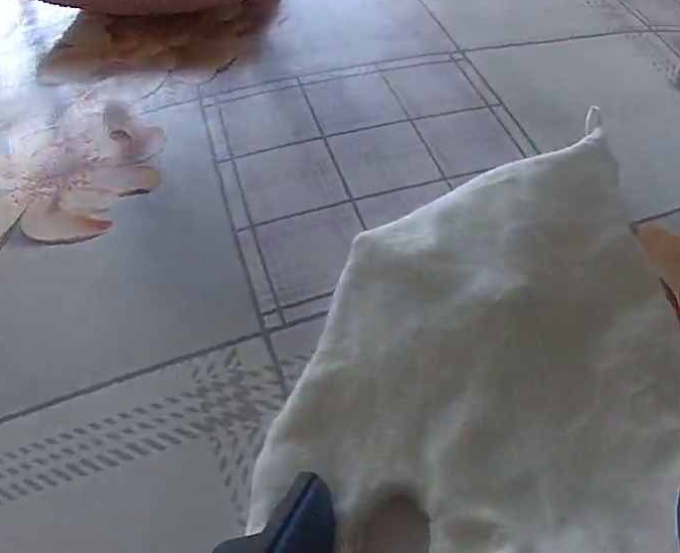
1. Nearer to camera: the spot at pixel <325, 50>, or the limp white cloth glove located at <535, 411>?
limp white cloth glove located at <535, 411>
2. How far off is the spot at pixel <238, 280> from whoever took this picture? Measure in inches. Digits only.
6.3
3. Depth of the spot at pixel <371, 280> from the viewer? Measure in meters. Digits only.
0.147
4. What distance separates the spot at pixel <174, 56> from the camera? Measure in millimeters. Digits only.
220
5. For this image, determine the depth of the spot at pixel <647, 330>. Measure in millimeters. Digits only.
143
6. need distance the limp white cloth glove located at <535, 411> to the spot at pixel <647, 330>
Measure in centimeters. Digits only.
3.9
